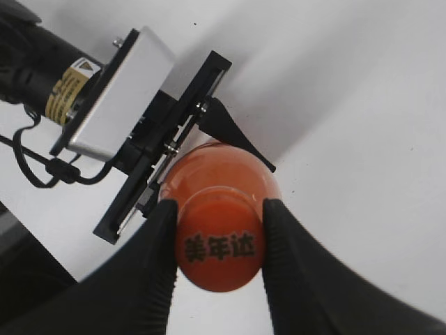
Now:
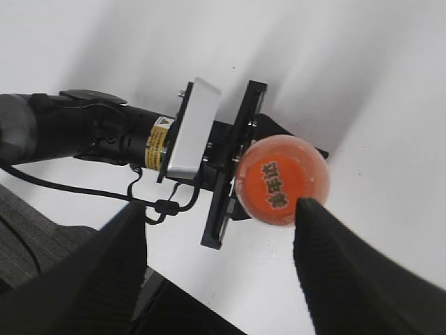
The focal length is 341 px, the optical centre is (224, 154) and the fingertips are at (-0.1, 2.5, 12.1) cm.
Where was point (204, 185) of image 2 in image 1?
[119, 164]
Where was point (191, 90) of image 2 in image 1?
[135, 42]
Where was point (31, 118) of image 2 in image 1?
out of view
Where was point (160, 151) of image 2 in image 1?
[70, 105]
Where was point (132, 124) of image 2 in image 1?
[39, 56]
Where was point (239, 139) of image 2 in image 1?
[180, 121]
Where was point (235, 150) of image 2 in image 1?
[171, 132]
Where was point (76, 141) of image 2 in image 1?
out of view
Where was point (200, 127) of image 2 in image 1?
[134, 100]
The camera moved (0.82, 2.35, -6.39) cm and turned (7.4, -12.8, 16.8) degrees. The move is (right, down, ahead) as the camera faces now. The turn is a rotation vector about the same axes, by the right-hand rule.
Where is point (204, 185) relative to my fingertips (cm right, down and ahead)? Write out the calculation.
Match in image 1: (119, 164)
Lens distortion: small
Without the rotation = (119, 164) rotated by (-7.4, 12.8, -16.8) degrees = (210, 225)
Disparity in y = 225 - 185 = 40 px
Pixels from centre = 225 - 154 = 71 px
Depth = (focal length * move down - pixels from centre * move ahead) / disparity = (341 * 2.35 - 71 * (-6.39)) / 40 = (801.35 - (-453.69)) / 40 = 1255.04 / 40 = 31.4 cm
Right of the camera = (x - centre x) * depth / focal length = (204 - 224) * 31.4 / 341 = -1.8 cm
Down from the camera = (y - centre y) * depth / focal length = (185 - 154) * 31.4 / 341 = 2.9 cm
Offset = (right, down, depth) - fingertips = (-1.8, 2.9, 31.4) - (-0.1, 2.5, 12.1) = (-1.7, 0.4, 19.3) cm
Between the fingers? no
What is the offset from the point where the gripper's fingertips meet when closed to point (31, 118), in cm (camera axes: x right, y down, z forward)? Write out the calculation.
Match in image 1: out of view, so can't triangulate
Depth: about 25.8 cm
Right of the camera: about -14.4 cm
Down from the camera: about -2.7 cm
Offset = (right, down, depth) - fingertips = (-14.4, -2.7, 25.8) - (-0.1, 2.5, 12.1) = (-14.3, -5.2, 13.7) cm
Between the fingers? no
